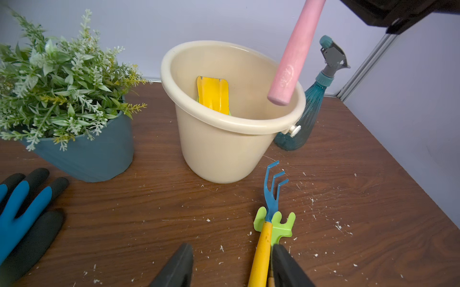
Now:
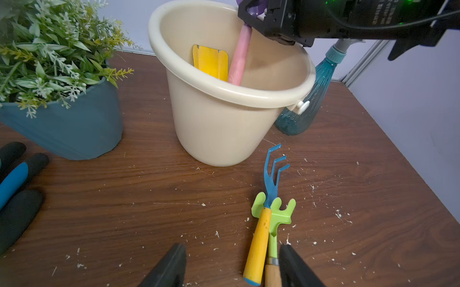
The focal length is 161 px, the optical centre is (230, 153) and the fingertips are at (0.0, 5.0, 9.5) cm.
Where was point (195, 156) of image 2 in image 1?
[200, 175]
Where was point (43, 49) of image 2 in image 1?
[75, 94]
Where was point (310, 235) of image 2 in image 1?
[311, 248]
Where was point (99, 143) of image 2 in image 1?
[113, 166]
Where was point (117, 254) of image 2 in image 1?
[129, 269]
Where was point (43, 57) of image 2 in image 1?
[74, 100]
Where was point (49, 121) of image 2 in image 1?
[75, 151]
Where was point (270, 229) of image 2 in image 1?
[272, 242]
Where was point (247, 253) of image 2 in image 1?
[251, 266]
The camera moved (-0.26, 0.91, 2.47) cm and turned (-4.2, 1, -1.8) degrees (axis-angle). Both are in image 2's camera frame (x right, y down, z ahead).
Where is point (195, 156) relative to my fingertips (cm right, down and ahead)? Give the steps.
In image 1: (200, 175)
Lens distortion: small
Corrected for the turn = (200, 175) rotated by (4.2, -1, 1.8) degrees = (197, 162)
Disparity in y = 162 - 156 = 6 px, too small to triangulate
Estimated depth ~ 29.3 cm
Right of the camera ~ -6.2 cm
Down from the camera ~ 0.5 cm
Offset = (right, down, depth) - fingertips = (-6.2, 0.5, 29.3) - (0.0, 5.0, 9.5) = (-6.2, -4.5, 19.8) cm
Would the fingertips close on that exact spot? no
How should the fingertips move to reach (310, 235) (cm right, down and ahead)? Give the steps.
In image 1: (311, 248)
Lens distortion: small
Corrected for the turn = (311, 248) rotated by (4.2, -1, 1.8) degrees = (302, 234)
Disparity in x = 302 - 310 = -8 px, too small to triangulate
Estimated depth ~ 29.0 cm
Right of the camera ~ 14.5 cm
Down from the camera ~ 13.7 cm
Offset = (right, down, depth) - fingertips = (14.5, 13.7, 29.0) - (0.0, 5.0, 9.5) = (14.5, 8.7, 19.5) cm
Would the fingertips close on that exact spot? no
